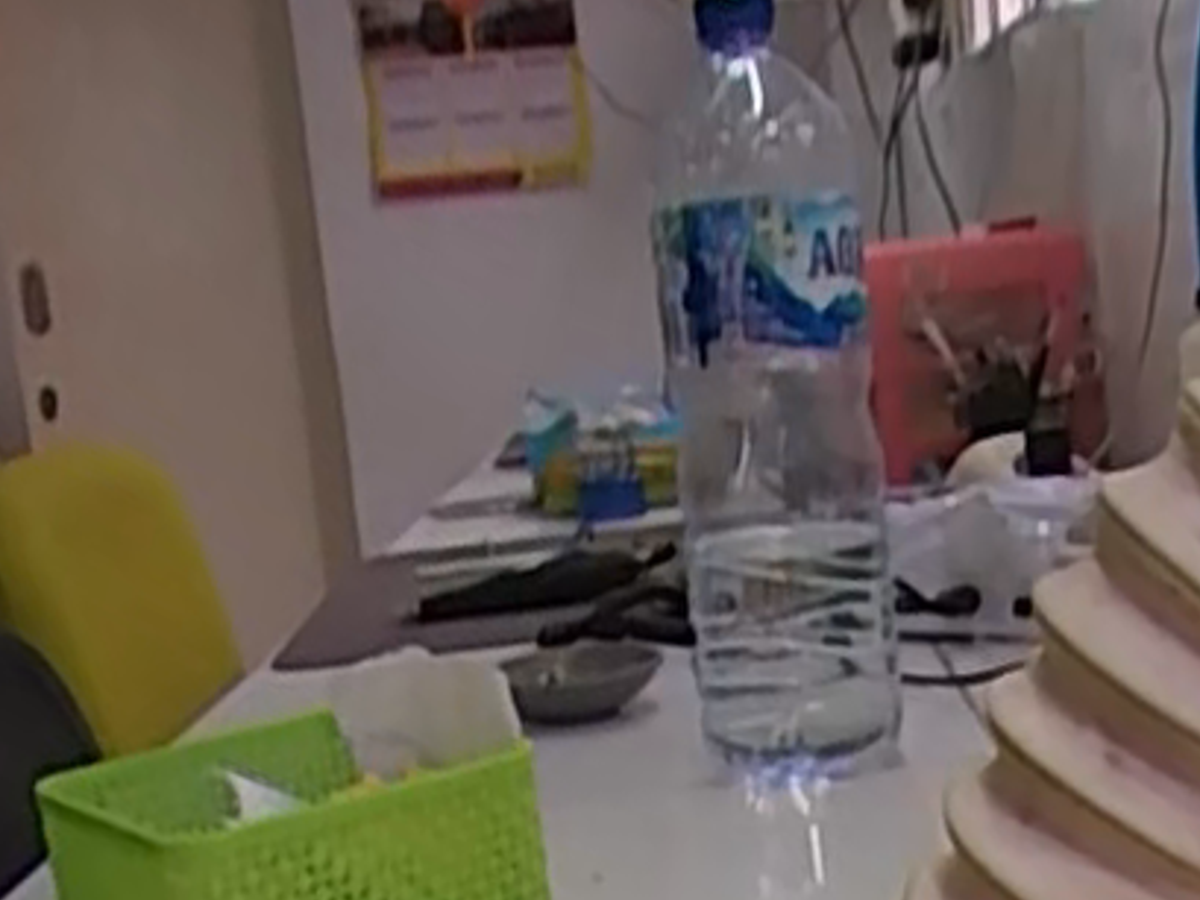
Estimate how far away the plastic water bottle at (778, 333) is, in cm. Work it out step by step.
Edges: (735, 0), (797, 770)
True size ≈ 32.0 cm
Size in pixels = √((797 - 735)² + (770 - 0)²) = 772 px
Focal length ≈ 1980 px
Distance = focal length · true size / size in pixels = 1980 · 32.0 / 772 = 82.1 cm
